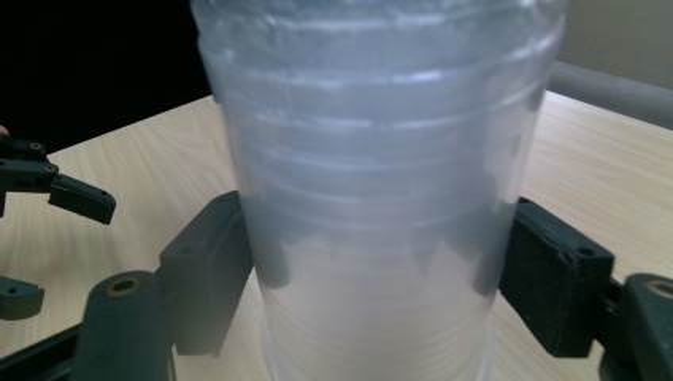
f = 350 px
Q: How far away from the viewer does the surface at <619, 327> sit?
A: Estimated at 0.063 meters.
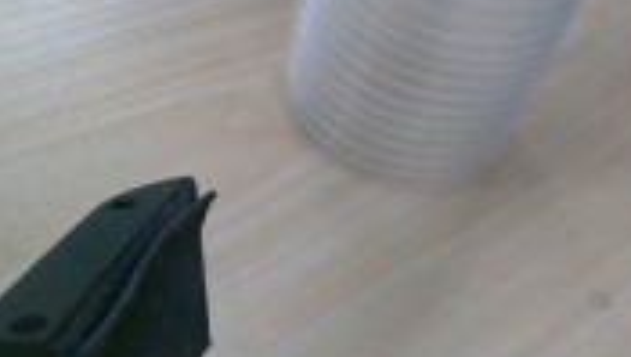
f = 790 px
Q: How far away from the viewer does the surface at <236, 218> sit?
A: Estimated at 0.202 meters.
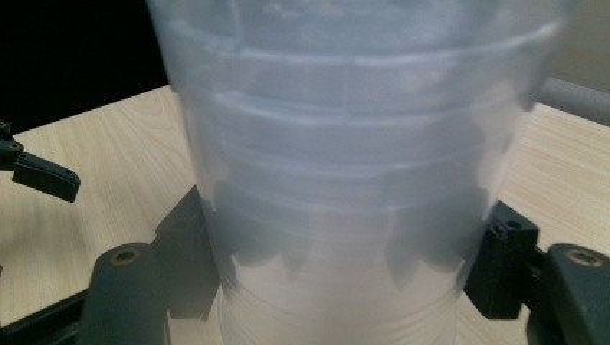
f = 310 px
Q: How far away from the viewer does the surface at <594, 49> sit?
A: Estimated at 1.252 meters.
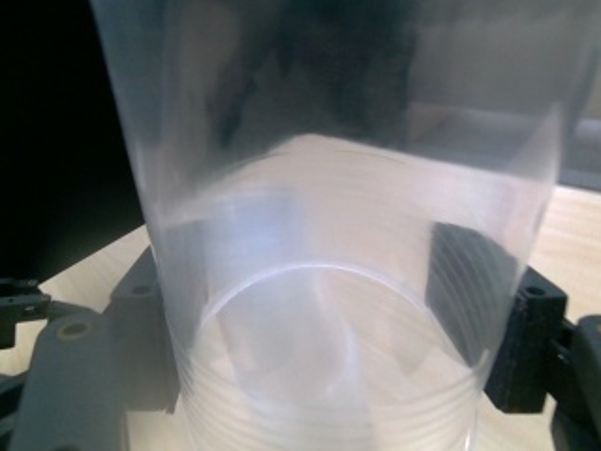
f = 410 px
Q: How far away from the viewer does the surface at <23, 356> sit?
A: Estimated at 0.399 meters.
